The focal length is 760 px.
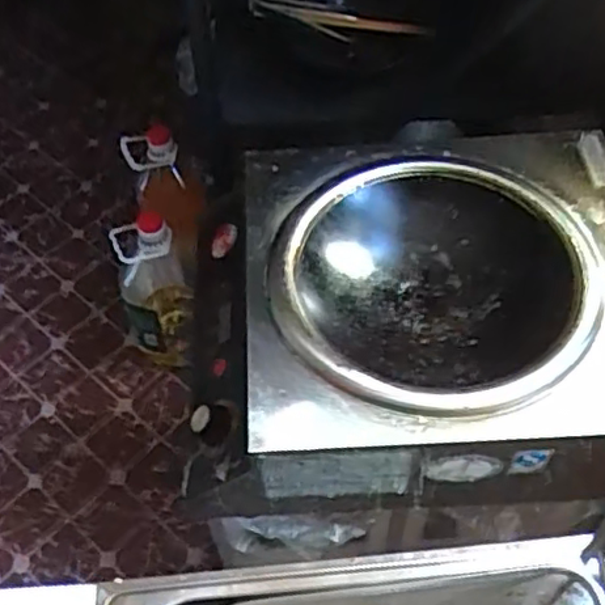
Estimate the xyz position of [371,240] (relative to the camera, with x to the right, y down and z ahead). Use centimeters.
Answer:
(7.0, -6.3, 78.5)

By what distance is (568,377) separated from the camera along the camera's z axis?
70.4 centimetres

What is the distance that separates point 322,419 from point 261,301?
148mm

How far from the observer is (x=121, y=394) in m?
1.447

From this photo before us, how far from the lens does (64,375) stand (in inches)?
57.70

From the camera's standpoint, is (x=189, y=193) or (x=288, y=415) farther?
(x=189, y=193)

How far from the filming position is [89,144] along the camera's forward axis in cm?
176.4

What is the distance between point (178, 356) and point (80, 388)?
199 millimetres

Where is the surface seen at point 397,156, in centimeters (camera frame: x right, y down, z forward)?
(10.5, -16.2, 85.7)

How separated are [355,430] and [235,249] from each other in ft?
1.065

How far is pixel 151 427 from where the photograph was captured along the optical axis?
1.418m

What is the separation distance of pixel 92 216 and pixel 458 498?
1188 mm

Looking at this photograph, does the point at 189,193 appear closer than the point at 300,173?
No

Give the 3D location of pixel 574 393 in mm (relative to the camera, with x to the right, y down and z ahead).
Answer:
(246, 83, 697)

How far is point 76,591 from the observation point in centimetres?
62.9

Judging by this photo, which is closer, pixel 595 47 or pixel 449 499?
pixel 449 499

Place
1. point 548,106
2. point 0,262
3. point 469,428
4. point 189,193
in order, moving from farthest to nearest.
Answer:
1. point 0,262
2. point 189,193
3. point 548,106
4. point 469,428

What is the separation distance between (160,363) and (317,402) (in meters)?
0.808

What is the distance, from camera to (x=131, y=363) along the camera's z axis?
1.479m

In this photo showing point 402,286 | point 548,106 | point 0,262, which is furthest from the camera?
point 0,262

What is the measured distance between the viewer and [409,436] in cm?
69.3

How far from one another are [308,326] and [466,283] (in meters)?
0.195

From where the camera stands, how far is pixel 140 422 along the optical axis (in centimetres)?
142.3
